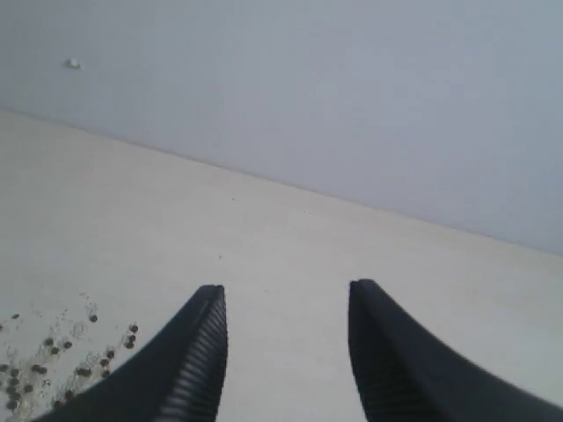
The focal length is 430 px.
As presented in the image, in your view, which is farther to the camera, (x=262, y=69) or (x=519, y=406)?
(x=262, y=69)

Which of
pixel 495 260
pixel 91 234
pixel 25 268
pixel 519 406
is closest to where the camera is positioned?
pixel 519 406

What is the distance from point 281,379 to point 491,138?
0.408m

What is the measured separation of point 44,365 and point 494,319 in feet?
1.879

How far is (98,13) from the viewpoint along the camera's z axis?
1.903ft

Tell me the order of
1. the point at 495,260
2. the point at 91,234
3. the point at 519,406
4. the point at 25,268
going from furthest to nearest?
the point at 495,260
the point at 91,234
the point at 25,268
the point at 519,406

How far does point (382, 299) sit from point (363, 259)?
555 mm

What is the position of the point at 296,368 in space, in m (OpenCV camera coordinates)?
(0.021, 0.209, 0.521)

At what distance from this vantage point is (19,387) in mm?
463

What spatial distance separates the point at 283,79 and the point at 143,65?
20.4 cm

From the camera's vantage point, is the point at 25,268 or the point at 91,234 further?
the point at 91,234

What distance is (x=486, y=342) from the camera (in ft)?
1.916

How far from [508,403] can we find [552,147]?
1.983ft

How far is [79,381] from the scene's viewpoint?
0.475 metres

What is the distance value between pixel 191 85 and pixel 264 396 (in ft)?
1.383

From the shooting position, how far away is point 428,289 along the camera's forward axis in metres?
0.627

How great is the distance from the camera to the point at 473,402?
0.212 ft

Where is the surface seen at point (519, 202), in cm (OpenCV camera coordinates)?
(35.3, 1.3, 64.5)

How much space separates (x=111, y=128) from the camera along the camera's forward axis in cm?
72.5

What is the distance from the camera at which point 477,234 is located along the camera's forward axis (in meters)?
0.713

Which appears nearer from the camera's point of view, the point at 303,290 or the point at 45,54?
the point at 303,290

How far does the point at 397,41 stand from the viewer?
514mm

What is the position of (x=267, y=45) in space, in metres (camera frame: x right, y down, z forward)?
(-0.015, -0.189, 0.554)
